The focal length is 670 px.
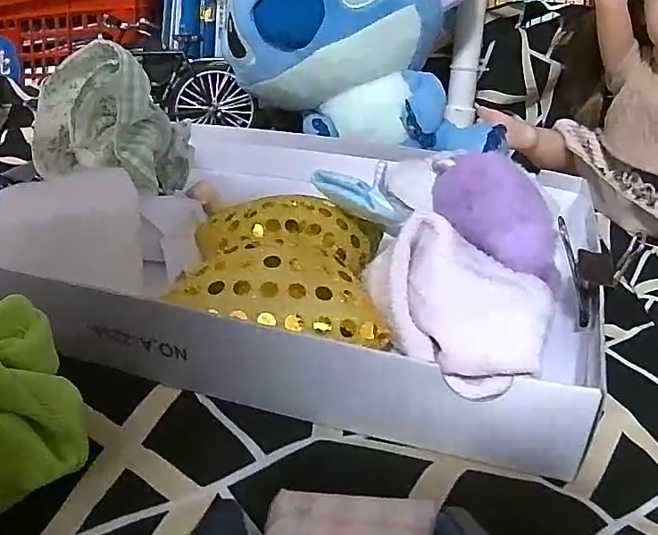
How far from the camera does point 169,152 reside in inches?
13.49

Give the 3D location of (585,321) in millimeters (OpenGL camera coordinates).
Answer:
(100, -19, -246)

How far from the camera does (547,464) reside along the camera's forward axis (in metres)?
0.19

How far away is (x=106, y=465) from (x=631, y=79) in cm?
37.9

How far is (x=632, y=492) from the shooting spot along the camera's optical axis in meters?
0.19

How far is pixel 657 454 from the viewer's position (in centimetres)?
20.4

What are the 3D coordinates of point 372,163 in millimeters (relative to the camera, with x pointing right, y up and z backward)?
(26, 64, -403)

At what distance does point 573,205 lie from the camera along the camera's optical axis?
367 mm

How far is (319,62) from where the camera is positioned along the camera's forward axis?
1.299 feet

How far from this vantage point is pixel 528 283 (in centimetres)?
23.9

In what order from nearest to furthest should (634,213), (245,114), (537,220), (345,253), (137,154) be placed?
(537,220) < (345,253) < (137,154) < (634,213) < (245,114)

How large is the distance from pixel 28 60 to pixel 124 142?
340 millimetres

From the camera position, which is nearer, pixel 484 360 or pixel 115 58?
pixel 484 360

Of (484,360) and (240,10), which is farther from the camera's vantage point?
(240,10)

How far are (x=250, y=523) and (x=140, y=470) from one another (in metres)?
0.04

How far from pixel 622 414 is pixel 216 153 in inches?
11.99

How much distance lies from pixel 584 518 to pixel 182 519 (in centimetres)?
11.6

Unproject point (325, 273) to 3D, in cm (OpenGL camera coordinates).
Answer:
(-0.1, -0.2, -23.6)

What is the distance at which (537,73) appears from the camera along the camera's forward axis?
472 millimetres

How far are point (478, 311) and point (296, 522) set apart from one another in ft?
0.35

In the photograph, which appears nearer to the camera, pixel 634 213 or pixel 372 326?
pixel 372 326

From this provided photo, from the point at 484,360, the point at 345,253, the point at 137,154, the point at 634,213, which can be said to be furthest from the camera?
the point at 634,213

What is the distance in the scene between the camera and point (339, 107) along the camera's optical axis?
0.42m
